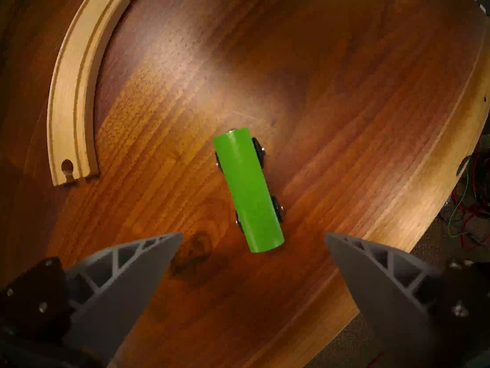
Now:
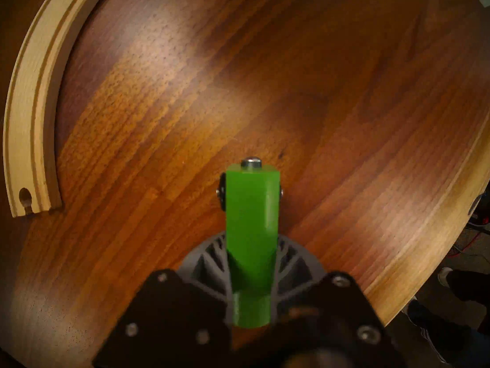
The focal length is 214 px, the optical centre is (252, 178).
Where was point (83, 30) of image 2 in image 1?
[113, 36]
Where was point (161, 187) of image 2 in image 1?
[179, 152]
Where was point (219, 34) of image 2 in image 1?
[219, 32]
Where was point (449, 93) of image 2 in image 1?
[423, 63]
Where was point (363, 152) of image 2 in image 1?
[343, 117]
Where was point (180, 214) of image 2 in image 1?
[193, 174]
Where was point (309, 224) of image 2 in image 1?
[300, 180]
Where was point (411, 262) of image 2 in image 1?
[401, 218]
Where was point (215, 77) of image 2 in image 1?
[217, 65]
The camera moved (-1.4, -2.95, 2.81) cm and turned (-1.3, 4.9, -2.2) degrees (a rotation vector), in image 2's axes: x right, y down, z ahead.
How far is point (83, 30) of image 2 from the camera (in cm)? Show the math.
Same point in image 1: (113, 36)
Lens distortion: too large to triangulate
Depth by eye: about 10.6 cm
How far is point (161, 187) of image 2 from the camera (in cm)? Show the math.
Same point in image 1: (179, 152)
Lens distortion: small
With the camera's turn undone = (179, 152) rotated by (1.3, -4.9, 2.2) degrees = (159, 143)
Disparity in y = 143 - 187 = -44 px
Pixels from centre = 143 - 178 = -35 px
Depth = (focal length * move down - pixels from centre * move ahead) / disparity = (214 * (-2.95) - (-35) * 2.81) / (-44) = (-631.3 - (-98.35)) / (-44) = -532.95 / (-44) = 12.1 cm
